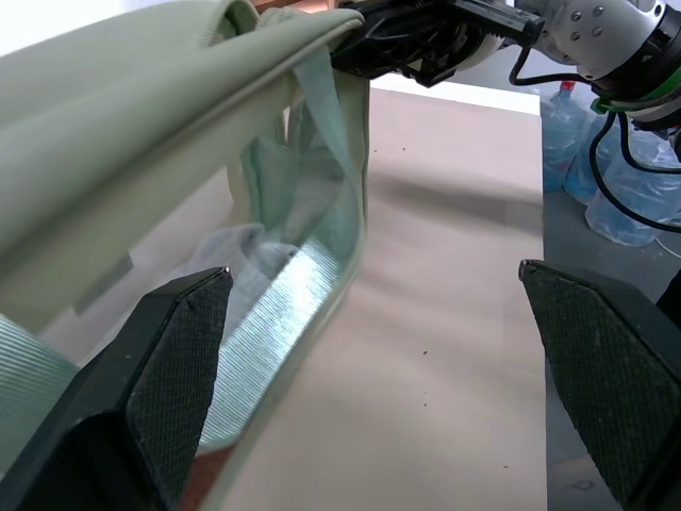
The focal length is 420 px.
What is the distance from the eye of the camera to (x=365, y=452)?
0.196 metres

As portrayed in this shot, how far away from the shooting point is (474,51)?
227 millimetres

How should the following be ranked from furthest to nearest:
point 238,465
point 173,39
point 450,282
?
point 450,282
point 238,465
point 173,39

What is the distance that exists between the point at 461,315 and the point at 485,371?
0.042 metres

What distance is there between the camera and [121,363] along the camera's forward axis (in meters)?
0.061

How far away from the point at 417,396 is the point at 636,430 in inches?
6.47

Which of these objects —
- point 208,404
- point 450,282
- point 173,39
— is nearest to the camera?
point 208,404

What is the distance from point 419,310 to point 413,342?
0.088 ft

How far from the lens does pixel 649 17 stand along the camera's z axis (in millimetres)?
241

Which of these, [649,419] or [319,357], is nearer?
[649,419]

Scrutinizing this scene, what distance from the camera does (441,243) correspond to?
0.322 m

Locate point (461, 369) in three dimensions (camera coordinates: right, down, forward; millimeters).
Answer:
(67, 64, 234)

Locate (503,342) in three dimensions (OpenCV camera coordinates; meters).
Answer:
(0.097, 0.052, 0.250)

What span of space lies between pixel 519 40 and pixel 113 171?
187mm

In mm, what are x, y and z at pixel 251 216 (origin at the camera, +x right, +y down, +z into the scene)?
(-58, -25, 272)

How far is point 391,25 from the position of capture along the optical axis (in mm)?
207

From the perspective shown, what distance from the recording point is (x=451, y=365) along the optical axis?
23.6 centimetres

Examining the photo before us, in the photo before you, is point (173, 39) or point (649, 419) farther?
point (173, 39)

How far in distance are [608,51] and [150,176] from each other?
0.278m

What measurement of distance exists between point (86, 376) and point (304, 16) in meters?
0.146

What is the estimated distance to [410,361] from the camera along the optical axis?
9.34 inches

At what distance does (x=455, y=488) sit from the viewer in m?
0.184

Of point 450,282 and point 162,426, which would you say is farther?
point 450,282
